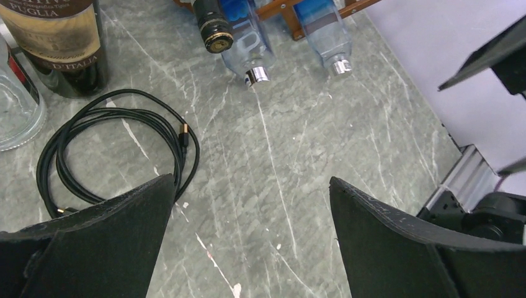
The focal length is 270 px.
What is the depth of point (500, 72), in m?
0.274
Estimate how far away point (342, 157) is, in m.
0.475
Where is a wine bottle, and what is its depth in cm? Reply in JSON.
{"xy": [53, 26], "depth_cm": 21.4}
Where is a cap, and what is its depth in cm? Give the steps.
Pixel: (256, 76)
Edge pixels: (245, 79), (266, 72)
Size in the image = √((266 − 245)² + (79 − 72)²) = 22 px
True size ≈ 2.9 cm
Distance = focal length × true size ÷ size in the image = 270 × 2.9 ÷ 22 = 35.6 cm
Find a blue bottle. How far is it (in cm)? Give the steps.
Pixel: (327, 35)
Edge pixels: (309, 43), (344, 26)
Size in the image = √((344 − 309)² + (43 − 26)²) = 39 px
True size ≈ 5.8 cm
Distance = focal length × true size ÷ size in the image = 270 × 5.8 ÷ 39 = 40.2 cm
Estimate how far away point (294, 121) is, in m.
0.456
